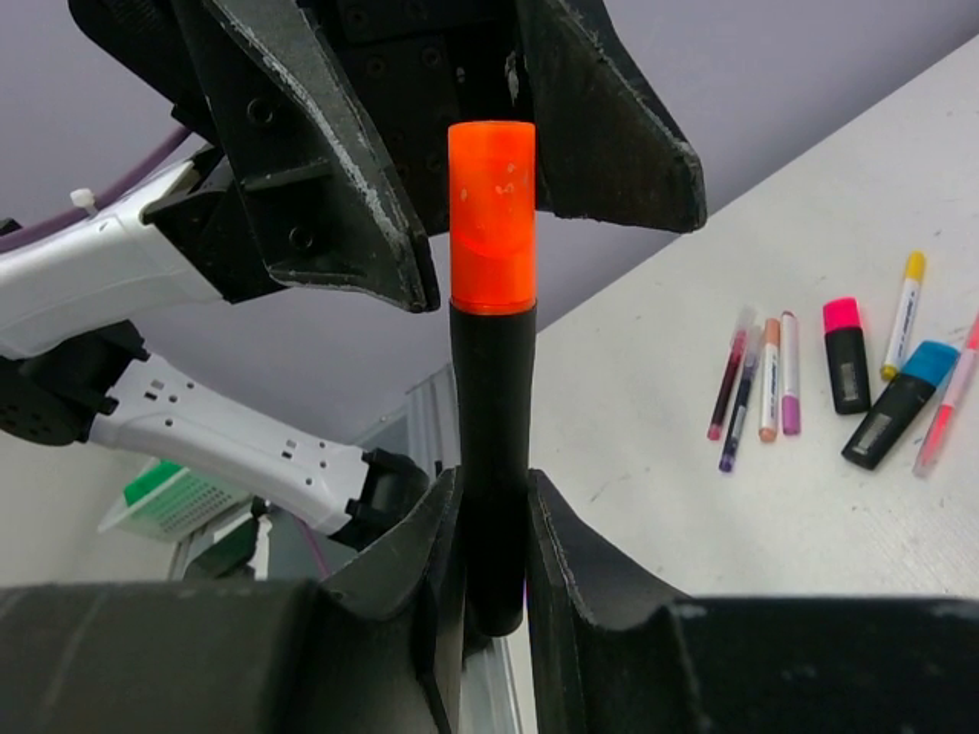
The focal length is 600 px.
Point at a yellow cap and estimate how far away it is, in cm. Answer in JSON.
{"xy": [913, 266], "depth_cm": 47.8}
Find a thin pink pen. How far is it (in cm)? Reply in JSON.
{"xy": [953, 390], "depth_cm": 40.9}
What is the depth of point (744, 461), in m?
0.477
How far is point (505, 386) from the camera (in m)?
0.111
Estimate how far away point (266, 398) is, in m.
0.804
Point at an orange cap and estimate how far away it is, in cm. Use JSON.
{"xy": [491, 214], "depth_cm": 9.9}
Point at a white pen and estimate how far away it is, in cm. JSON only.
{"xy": [900, 329], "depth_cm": 45.1}
